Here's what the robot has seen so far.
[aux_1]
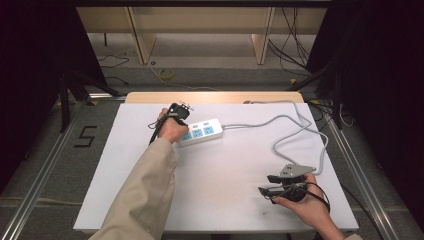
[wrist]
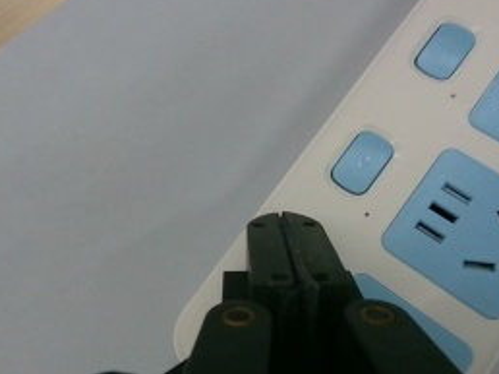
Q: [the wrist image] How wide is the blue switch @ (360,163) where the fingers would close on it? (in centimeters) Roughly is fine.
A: roughly 1 centimetre
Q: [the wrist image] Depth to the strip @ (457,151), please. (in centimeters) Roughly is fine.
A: roughly 11 centimetres
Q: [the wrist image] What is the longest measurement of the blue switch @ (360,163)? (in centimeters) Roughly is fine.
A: roughly 2 centimetres
